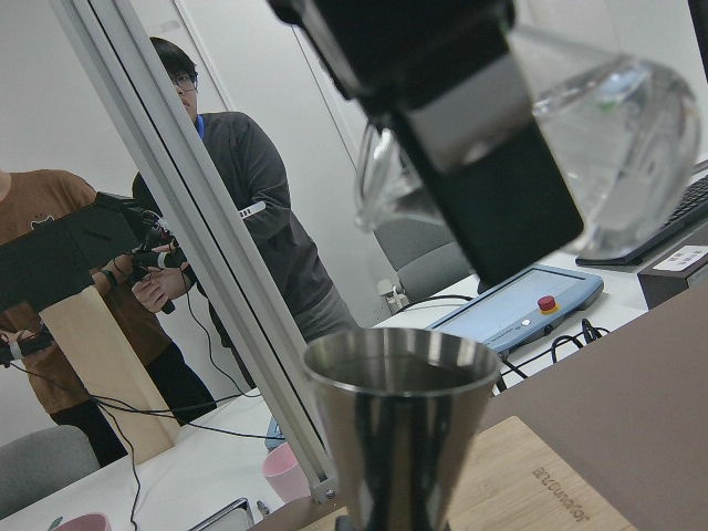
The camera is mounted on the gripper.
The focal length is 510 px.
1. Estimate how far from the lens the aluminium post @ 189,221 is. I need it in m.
0.482
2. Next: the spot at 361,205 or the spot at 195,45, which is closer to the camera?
spot at 361,205
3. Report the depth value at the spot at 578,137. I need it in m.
0.162
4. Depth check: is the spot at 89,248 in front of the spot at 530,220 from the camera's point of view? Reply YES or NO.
NO
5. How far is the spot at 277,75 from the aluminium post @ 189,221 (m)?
2.026
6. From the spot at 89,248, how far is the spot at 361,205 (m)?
0.997
